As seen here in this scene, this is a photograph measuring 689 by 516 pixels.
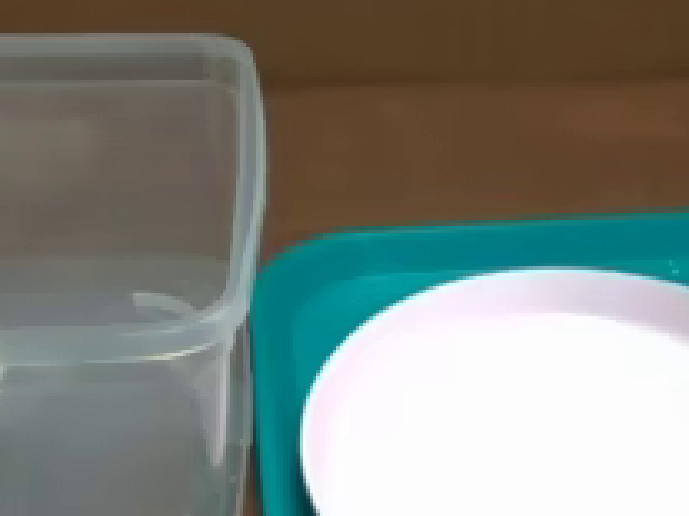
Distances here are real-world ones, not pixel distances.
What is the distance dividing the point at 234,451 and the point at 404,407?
103 millimetres

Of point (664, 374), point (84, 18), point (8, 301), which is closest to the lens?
point (664, 374)

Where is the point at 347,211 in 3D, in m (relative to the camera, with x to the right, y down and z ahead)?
(0.002, -0.021, 0.494)

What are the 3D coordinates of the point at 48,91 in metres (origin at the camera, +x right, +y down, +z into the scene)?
(-0.103, -0.058, 0.383)

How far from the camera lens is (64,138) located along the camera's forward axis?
0.39 meters

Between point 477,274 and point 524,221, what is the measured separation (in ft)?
0.10

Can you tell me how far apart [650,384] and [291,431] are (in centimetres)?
12.7

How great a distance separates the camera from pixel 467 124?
572 mm

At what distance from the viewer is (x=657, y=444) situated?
34.9 cm

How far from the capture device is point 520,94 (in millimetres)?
607

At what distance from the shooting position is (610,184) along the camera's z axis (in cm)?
51.4

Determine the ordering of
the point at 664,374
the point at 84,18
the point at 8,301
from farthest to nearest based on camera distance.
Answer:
the point at 84,18
the point at 8,301
the point at 664,374

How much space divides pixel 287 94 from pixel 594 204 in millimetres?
193

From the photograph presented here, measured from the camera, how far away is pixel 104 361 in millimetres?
233

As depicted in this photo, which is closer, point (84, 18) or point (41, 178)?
point (41, 178)

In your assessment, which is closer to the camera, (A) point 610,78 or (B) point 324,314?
(B) point 324,314

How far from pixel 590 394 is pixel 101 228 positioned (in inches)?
7.49

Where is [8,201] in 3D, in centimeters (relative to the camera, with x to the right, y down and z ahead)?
(-12.3, -2.1, 40.5)

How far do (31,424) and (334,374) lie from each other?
12.8 centimetres

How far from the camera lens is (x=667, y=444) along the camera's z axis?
349 millimetres

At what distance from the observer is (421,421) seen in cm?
35.6

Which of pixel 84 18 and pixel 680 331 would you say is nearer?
pixel 680 331

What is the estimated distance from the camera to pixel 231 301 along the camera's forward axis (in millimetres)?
246
